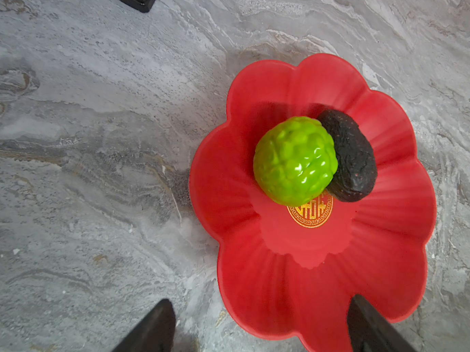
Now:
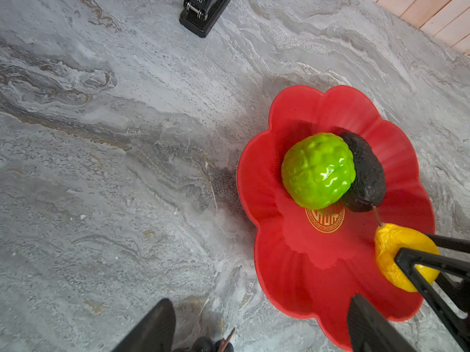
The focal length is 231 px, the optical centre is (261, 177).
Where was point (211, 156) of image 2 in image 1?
[168, 158]
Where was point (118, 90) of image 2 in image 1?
[43, 92]
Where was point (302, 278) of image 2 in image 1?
[285, 285]
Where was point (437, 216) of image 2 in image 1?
[440, 190]
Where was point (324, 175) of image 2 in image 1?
[299, 170]
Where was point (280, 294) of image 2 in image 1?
[255, 313]
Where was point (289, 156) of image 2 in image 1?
[259, 148]
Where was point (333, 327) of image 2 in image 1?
[319, 341]
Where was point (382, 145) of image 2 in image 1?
[372, 120]
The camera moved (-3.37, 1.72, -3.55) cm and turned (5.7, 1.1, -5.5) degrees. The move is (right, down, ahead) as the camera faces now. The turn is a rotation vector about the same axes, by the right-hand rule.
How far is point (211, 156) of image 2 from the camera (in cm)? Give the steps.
Match in image 1: (168, 158)
Lens distortion: small
Without the rotation = (168, 158) rotated by (-5.7, -1.1, 5.5) degrees = (164, 172)
Parallax in x = 164 - 211 = -47 px
Pixels from centre = 164 - 261 = -97 px
Depth = (focal length * move right - pixels from centre * move ahead) / parallax = (231 * (-3.37) - (-97) * (-3.55)) / (-47) = (-778.47 - 344.35) / (-47) = -1122.82 / (-47) = 23.9 cm
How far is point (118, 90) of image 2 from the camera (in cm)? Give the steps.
Match in image 1: (43, 92)
Lens distortion: small, but non-square pixels can throw off triangulation
Estimated depth ~ 22.1 cm
